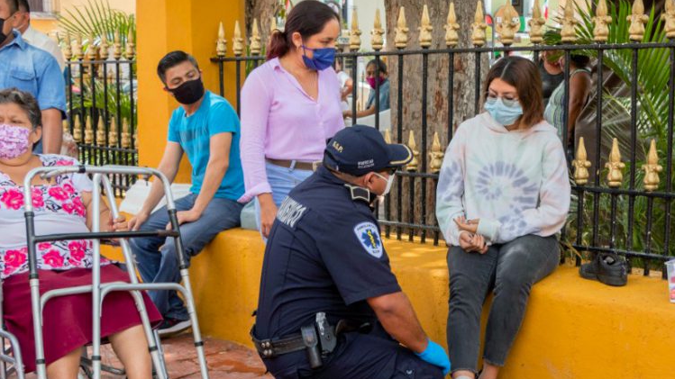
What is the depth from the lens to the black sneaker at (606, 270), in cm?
441.0
